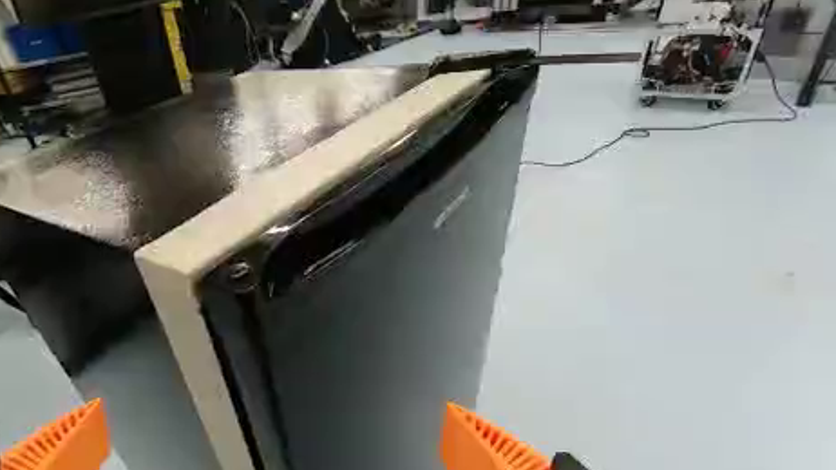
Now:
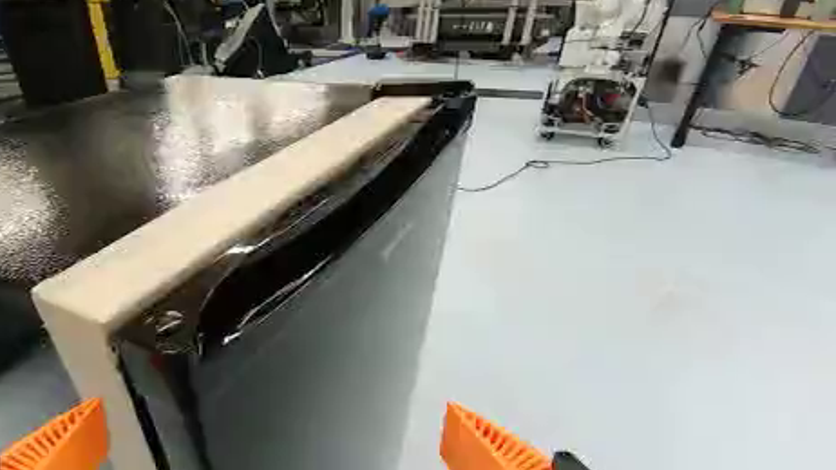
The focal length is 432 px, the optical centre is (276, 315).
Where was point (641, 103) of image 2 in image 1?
[758, 59]
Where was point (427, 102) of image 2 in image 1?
[486, 74]
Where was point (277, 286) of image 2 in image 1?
[334, 246]
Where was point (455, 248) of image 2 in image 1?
[537, 228]
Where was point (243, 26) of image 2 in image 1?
[310, 16]
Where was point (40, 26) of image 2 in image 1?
[120, 38]
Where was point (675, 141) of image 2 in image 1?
[802, 99]
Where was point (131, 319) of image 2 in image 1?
[210, 270]
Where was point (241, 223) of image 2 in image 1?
[302, 193]
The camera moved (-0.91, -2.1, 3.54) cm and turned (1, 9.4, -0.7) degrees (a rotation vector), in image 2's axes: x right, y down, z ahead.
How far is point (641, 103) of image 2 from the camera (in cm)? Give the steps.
In image 1: (758, 59)
Lens distortion: too large to triangulate
Estimated depth ≈ 297.4 cm
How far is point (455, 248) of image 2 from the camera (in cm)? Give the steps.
In image 1: (537, 228)
Lens distortion: small
Without the rotation = (537, 228) rotated by (-1, -9.4, 0.7) degrees = (449, 245)
Shift in x = 449 - 455 = -6 px, too small to triangulate
Estimated depth ≈ 175.9 cm
